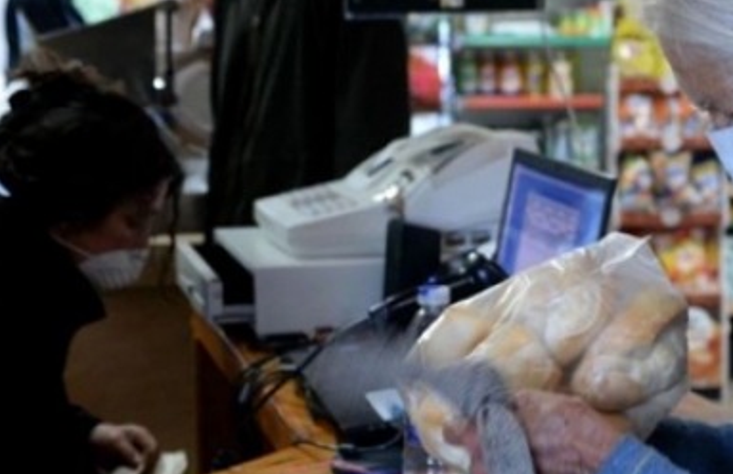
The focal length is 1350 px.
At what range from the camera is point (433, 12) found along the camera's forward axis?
263 centimetres

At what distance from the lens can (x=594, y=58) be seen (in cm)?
573

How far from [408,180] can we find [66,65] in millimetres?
628

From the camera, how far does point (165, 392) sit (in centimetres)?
336

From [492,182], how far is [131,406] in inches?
52.0

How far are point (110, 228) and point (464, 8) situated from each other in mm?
797

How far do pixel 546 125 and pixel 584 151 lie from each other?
0.78 ft

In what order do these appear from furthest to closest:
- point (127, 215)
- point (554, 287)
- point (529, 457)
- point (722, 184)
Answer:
point (722, 184) > point (127, 215) > point (554, 287) > point (529, 457)

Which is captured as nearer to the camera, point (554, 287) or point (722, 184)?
point (554, 287)

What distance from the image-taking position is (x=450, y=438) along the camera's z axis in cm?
122

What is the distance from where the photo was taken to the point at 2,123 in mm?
2254

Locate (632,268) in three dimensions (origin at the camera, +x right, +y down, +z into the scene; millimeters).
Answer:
(272, 33, 1376)

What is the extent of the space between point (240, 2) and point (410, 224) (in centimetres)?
117

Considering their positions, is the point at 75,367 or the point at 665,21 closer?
the point at 665,21

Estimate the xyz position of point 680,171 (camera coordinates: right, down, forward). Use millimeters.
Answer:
(1240, -260, 5282)

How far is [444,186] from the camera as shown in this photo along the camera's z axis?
95.2 inches

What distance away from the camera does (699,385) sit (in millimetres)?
5351

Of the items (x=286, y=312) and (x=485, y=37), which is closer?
(x=286, y=312)

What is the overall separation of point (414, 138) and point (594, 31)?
3.12 m

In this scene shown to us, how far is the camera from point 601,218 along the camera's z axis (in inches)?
74.2

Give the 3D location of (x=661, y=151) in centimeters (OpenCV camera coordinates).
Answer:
(117, -34, 532)

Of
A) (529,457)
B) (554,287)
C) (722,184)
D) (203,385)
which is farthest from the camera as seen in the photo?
(722,184)

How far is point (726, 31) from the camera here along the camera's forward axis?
44.0 inches
